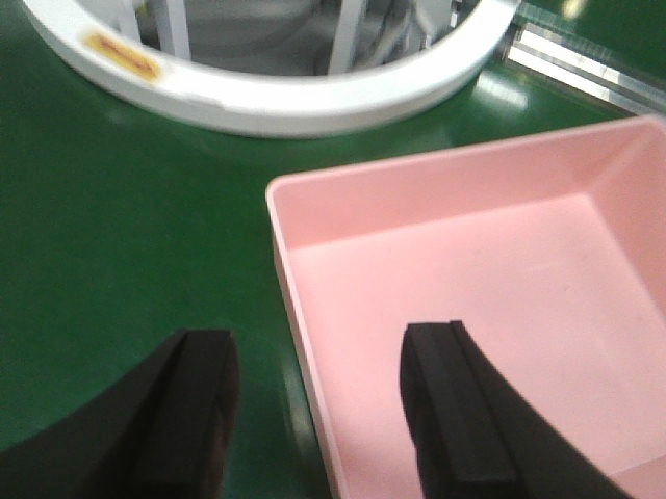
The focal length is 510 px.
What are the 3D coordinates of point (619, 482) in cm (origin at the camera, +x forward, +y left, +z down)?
(34.2, -19.8, 17.1)

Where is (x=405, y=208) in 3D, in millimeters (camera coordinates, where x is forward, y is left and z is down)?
(416, -68, -15)

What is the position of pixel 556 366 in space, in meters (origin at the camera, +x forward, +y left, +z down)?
(0.391, -0.177, 0.106)

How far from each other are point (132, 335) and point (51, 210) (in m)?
0.127

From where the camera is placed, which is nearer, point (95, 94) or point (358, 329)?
point (358, 329)

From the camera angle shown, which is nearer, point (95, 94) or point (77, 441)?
point (77, 441)

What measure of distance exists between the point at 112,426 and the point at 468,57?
48.8 cm

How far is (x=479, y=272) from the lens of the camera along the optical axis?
42.4 cm

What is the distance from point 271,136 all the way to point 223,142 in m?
0.043

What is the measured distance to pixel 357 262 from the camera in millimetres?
416

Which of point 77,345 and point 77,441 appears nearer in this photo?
point 77,441

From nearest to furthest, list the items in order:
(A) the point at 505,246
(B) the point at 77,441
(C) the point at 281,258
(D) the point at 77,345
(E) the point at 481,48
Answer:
(B) the point at 77,441 < (C) the point at 281,258 < (D) the point at 77,345 < (A) the point at 505,246 < (E) the point at 481,48

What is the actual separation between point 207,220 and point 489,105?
1.004 ft

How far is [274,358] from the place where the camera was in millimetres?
378

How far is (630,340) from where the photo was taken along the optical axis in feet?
1.336

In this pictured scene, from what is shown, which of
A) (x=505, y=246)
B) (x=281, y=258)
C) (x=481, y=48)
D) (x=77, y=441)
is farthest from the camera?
(x=481, y=48)

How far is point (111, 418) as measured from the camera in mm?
77

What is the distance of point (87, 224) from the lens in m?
0.410

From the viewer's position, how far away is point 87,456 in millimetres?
67

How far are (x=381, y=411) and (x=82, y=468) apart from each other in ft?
1.059

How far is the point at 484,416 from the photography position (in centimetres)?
8.1

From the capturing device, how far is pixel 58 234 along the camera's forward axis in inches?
15.89

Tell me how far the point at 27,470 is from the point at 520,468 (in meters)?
0.064
